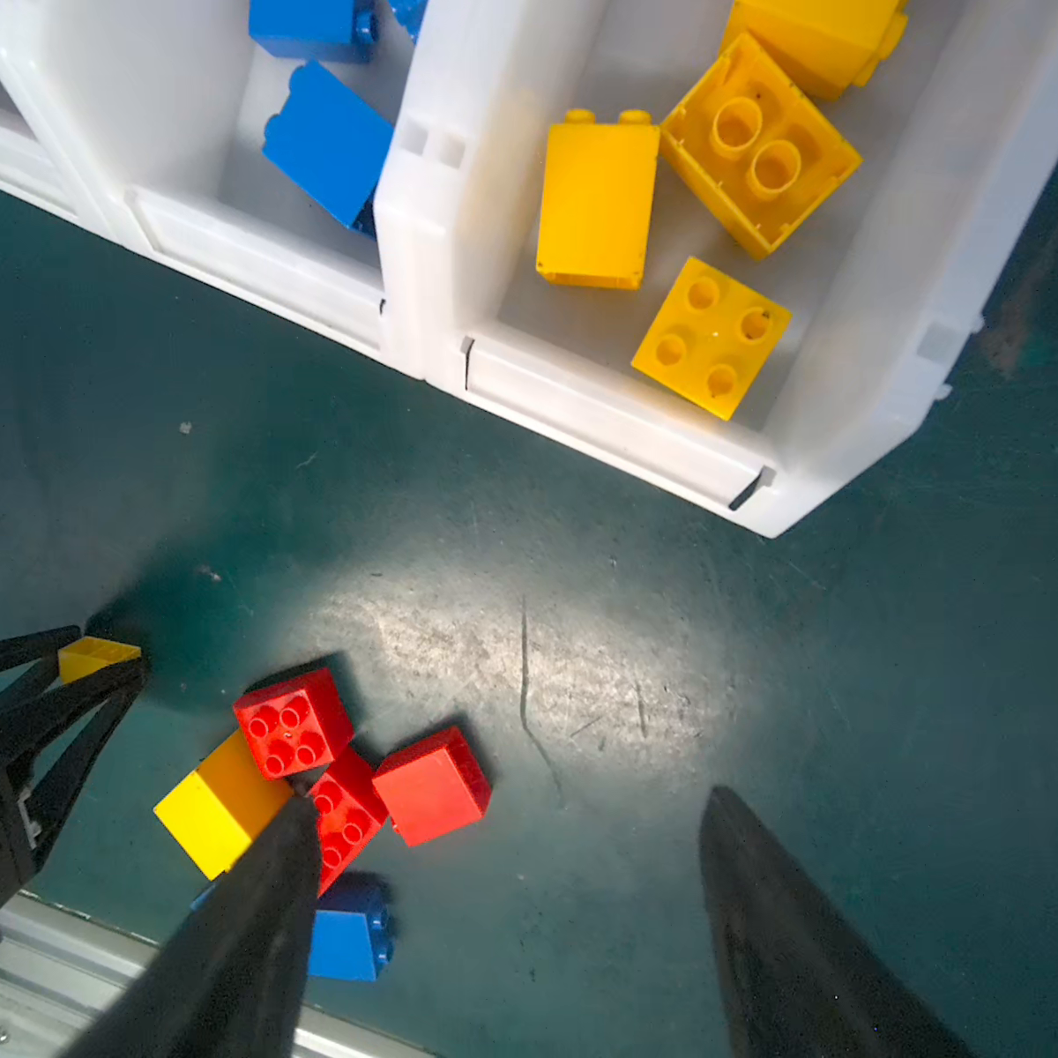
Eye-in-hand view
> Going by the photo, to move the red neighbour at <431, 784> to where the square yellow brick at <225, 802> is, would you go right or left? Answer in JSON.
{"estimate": "left"}
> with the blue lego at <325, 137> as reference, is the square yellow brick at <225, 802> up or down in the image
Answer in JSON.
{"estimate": "down"}
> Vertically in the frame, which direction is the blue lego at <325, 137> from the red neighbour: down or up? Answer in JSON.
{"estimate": "up"}
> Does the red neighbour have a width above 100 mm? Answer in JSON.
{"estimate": false}
